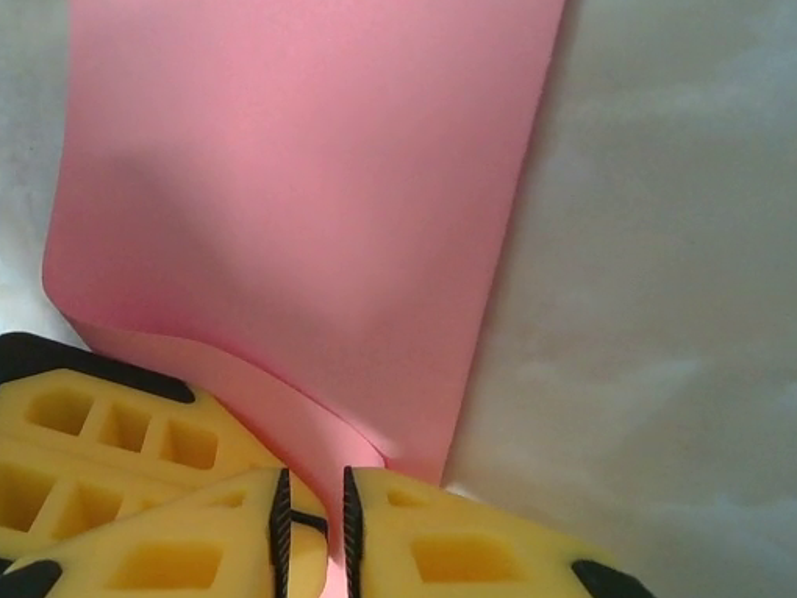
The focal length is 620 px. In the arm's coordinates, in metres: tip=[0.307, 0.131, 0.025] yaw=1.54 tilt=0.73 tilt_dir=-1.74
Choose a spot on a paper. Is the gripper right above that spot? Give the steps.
Paper: pixel (314, 117)
Spot straight below the gripper: (376, 449)
Error right in the image ≈ -0.013 m
Error up in the image ≈ 0.054 m
Image right, in the arm's axes = (cos(yaw), sin(yaw)) = (cos(1.54), sin(1.54)) = (0.031, 1.000)
Image up, in the arm's axes = (-sin(yaw), cos(yaw)) = (-1.000, 0.031)
Move = error right × image right + error up × image up = -0.013 × (0.031, 1.000) + 0.054 × (-1.000, 0.031) = (-0.054, -0.011) m
New position = tip + move = (0.307, 0.131) + (-0.054, -0.011) = (0.253, 0.120) m
Distance to move = √((-0.054)² + (-0.011)²) = 0.055 m
Lined up (within 0.02 m)? 0.055 ≥ 0.02, so no
